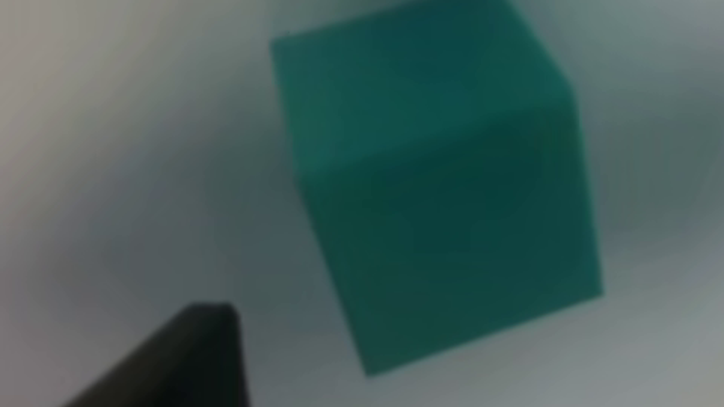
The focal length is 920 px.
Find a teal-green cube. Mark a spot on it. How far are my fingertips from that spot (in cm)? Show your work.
Where the fingertips would meet: pixel (504, 335), depth ≈ 12.0 cm
Teal-green cube: pixel (430, 112), depth ≈ 14.1 cm
Forward = object depth - fingertip depth = 14.1 - 12.0 = 2.1 cm
Right of the fingertips ≈ -1.1 cm
Down from the fingertips ≈ -2.9 cm
Distance = √(forward² + right² + down²) = √(2.1² + (-1.1)² + (-2.9)²) = 3.7 cm
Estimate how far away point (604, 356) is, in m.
0.22
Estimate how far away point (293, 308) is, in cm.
18.5
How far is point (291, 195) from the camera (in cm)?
17.3
